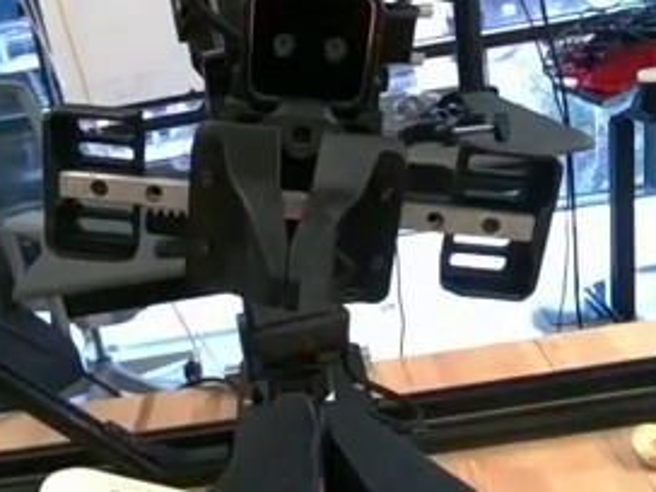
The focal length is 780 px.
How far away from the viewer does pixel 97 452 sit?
0.636 metres

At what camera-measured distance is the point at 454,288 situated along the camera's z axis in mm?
306

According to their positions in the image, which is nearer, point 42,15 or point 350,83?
point 350,83

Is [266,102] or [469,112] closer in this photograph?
[266,102]

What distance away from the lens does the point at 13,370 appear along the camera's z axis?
24.40 inches

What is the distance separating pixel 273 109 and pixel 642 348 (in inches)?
23.03

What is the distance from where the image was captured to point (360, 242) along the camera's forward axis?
0.895 feet

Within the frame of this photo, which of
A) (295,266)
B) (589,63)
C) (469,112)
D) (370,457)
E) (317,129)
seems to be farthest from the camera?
(589,63)

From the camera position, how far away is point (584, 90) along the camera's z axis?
257.2cm

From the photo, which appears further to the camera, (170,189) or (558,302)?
(558,302)

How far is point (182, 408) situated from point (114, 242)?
0.500 meters

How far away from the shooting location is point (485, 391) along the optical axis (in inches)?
28.00

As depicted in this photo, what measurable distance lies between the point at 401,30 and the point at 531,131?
840mm

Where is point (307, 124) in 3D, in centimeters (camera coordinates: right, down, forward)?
(-0.8, -4.3, 28.2)

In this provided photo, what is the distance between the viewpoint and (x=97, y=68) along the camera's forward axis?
306.7 centimetres

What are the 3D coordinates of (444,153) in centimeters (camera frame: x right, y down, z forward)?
(4.2, -3.4, 29.7)

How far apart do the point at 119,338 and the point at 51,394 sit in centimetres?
220.2

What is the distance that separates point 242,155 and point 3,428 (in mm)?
638

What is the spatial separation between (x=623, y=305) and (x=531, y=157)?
8.352 feet

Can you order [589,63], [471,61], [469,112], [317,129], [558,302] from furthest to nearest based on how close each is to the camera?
[558,302], [589,63], [471,61], [469,112], [317,129]

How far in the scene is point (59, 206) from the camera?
0.288 metres

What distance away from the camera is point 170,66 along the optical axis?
3.104 metres

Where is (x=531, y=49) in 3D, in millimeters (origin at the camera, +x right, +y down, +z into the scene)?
(849, -826, 3450)
